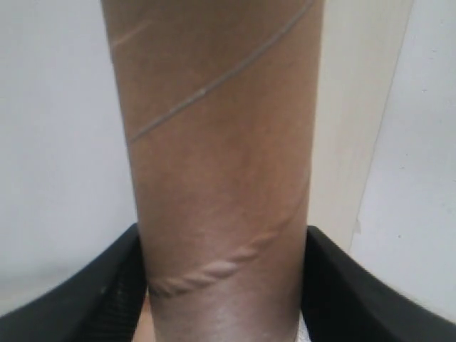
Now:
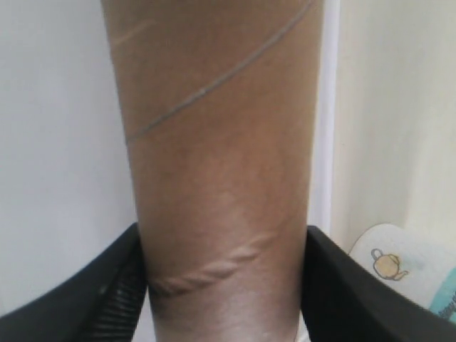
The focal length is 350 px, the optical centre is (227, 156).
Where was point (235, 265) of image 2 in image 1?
moved
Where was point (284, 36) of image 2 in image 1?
moved
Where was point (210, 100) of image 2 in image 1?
moved
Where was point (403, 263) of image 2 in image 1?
hidden
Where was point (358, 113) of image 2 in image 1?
hidden
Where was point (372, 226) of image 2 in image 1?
hidden
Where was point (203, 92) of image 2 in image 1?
moved
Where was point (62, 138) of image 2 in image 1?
[28, 68]
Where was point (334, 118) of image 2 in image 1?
hidden
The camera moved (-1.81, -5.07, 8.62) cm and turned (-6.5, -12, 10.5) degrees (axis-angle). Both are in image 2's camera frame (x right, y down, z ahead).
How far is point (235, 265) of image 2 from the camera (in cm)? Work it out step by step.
Match in image 1: it moved, so can't triangulate
Depth by eye ≈ 8.6 cm
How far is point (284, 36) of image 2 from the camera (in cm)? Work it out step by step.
Match in image 1: it moved, so can't triangulate
Depth by eye ≈ 7.3 cm
